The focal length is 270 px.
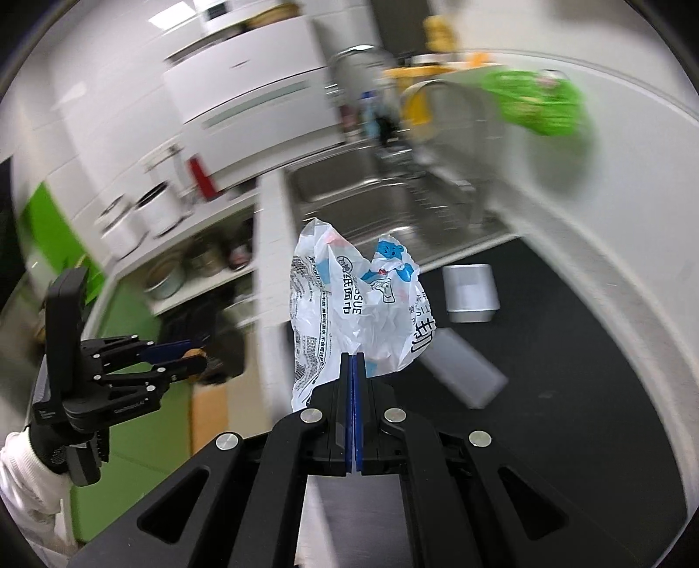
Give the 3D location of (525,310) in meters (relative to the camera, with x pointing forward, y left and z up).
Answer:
(0.317, -0.243, -0.021)

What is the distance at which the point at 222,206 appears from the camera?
39.80 inches

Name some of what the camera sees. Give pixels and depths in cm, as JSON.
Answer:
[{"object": "crumpled white tissue wrapper", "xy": [356, 304], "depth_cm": 13.1}, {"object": "black mat", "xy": [568, 393], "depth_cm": 22.6}, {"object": "flat white lid", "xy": [465, 374], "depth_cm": 28.0}, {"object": "white tub", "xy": [469, 294], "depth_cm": 33.2}]

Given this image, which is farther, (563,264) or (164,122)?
(164,122)

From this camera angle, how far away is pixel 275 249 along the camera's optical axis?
1.833 feet

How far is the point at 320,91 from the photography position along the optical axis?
754mm

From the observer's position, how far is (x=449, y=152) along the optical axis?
606 mm

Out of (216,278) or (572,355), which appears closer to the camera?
(572,355)

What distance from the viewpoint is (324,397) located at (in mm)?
91

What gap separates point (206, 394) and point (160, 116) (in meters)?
1.559

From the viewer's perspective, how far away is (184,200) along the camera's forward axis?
1088mm

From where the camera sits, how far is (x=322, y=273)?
0.144m

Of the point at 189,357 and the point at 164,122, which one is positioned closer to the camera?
the point at 189,357

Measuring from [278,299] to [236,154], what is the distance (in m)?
0.742

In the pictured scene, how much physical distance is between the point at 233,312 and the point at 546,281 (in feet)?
4.848

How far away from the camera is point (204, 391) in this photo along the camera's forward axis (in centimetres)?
134.3

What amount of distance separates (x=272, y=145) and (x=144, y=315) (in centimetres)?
110.1

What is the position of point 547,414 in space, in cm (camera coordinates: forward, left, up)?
(22.2, -22.3, -13.5)
